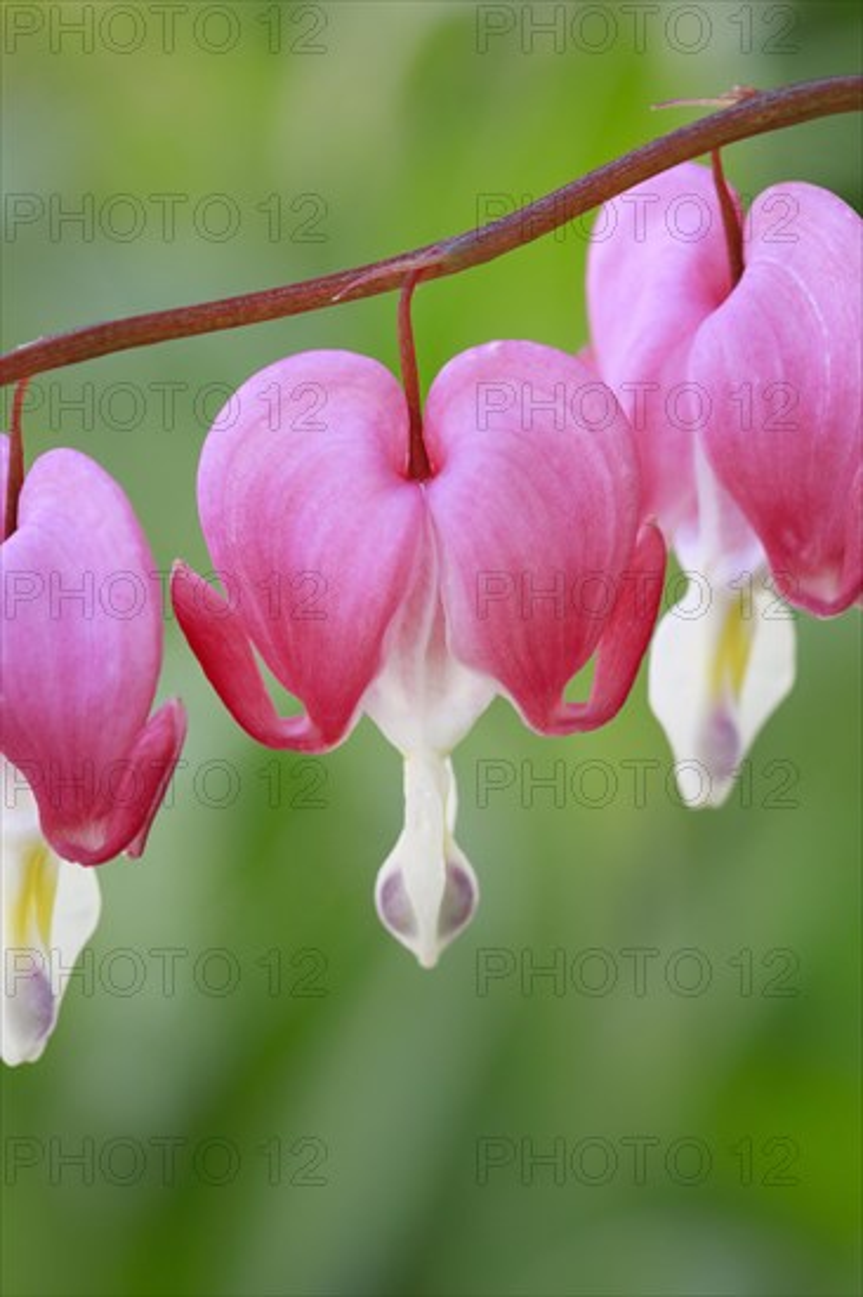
- the pink bleeding heart flower at (423, 574) camera distance: 5.5 inches.
- measured depth of the white inner petal at (425, 746): 5.7 inches.
- point (800, 465) observed depth: 5.6 inches.
- Distance (the pink bleeding heart flower at (423, 574), the white inner petal at (425, 746)): 0.4 inches.
- measured distance the white teardrop shape at (427, 866) to the flower stem at (411, 383): 0.9 inches.
- the flower stem at (411, 383) depth (from camera): 5.5 inches.
- the white teardrop shape at (427, 866) camera range: 5.8 inches.
